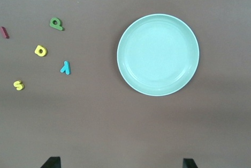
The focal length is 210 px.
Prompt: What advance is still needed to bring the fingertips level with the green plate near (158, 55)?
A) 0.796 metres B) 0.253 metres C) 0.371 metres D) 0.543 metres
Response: C

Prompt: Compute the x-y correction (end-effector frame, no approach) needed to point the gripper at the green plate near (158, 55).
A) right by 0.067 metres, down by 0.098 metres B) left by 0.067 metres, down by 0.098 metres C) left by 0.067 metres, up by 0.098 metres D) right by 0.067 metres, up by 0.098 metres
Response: D

